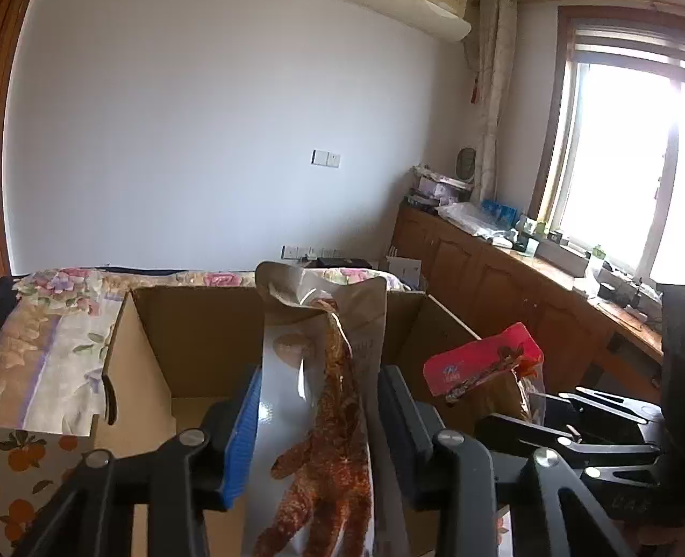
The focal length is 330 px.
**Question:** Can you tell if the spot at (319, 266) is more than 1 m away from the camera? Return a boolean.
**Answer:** True

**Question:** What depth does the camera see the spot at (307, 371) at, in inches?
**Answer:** The spot at (307, 371) sits 4.7 in from the camera.

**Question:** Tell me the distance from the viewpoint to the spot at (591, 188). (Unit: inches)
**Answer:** Measured from the camera, the spot at (591, 188) is 56.6 in away.

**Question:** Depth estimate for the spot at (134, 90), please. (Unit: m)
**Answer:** The depth of the spot at (134, 90) is 1.221 m.

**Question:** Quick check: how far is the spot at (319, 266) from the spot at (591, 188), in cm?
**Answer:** Between the spot at (319, 266) and the spot at (591, 188), the distance is 174.9 cm.

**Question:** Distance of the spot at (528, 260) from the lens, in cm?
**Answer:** The spot at (528, 260) lies at roughly 140.6 cm from the camera.

